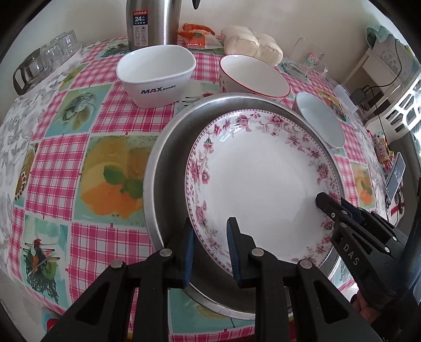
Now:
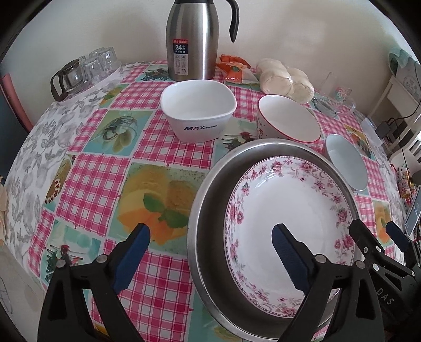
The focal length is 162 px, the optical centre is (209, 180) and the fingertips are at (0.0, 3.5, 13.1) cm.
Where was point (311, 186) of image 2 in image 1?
[284, 141]
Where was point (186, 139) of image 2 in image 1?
[145, 105]
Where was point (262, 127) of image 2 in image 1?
[224, 85]
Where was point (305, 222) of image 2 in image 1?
[282, 179]
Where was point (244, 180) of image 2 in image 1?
[205, 135]
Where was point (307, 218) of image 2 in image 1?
[284, 174]
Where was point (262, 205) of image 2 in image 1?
[230, 162]
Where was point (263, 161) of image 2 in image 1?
[225, 114]
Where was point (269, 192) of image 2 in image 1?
[237, 149]
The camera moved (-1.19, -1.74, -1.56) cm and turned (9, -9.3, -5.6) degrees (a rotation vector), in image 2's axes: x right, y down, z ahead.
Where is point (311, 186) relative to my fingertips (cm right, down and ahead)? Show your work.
Same point in image 1: (284, 141)
Lens distortion: too large to triangulate
Depth by eye ≈ 18.3 cm
Right of the camera ≈ 13.4 cm
Down from the camera ≈ 0.7 cm
Offset = (right, down, depth) − fingertips = (13.4, 0.7, 18.3) − (0.0, 3.5, 13.1) = (13.4, -2.8, 5.2) cm
Between the fingers? no
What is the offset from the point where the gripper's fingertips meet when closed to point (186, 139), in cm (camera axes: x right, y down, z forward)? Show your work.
Same point in image 1: (145, 105)
Lens distortion: too large to triangulate
Depth by eye ≈ 23.5 cm
Right of the camera ≈ -3.5 cm
Down from the camera ≈ -6.2 cm
Offset = (right, down, depth) − fingertips = (-3.5, -6.2, 23.5) − (0.0, 3.5, 13.1) = (-3.5, -9.7, 10.4) cm
Between the fingers? no
